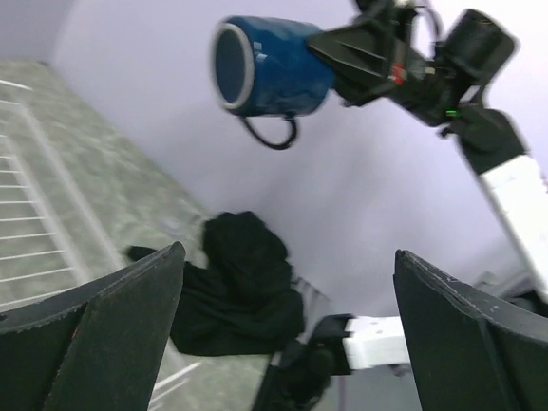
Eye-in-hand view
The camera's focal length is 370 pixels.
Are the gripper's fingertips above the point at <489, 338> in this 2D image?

Yes

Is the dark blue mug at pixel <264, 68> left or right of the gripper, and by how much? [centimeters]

Left 2.7 cm

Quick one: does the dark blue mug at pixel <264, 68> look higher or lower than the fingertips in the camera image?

Higher

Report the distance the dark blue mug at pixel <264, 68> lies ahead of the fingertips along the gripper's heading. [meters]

About 0.195 m

